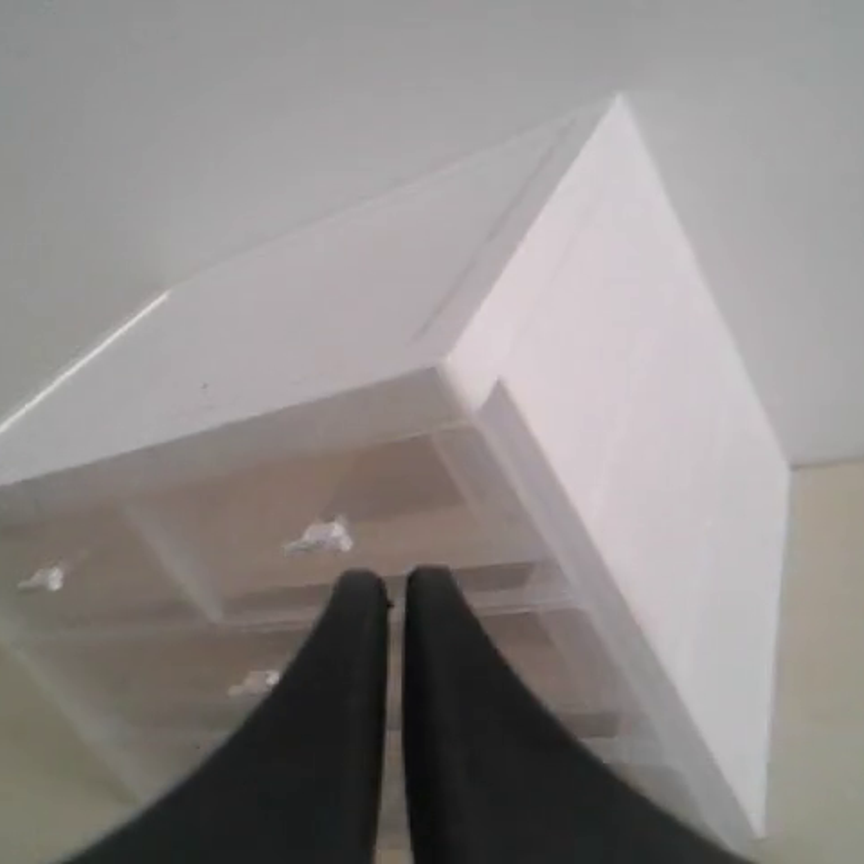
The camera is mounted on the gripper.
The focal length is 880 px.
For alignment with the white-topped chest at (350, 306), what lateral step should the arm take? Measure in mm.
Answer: left: 16mm
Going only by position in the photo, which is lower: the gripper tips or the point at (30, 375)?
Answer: the gripper tips
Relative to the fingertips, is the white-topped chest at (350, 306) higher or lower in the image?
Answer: higher
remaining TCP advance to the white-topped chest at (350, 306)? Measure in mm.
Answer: roughly 232mm
